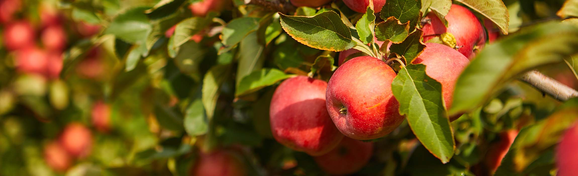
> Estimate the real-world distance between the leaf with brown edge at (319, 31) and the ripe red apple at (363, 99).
84 millimeters
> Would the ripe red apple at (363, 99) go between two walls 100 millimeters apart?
Yes
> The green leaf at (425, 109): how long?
91 millimeters
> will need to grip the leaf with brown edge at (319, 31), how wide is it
36 millimeters
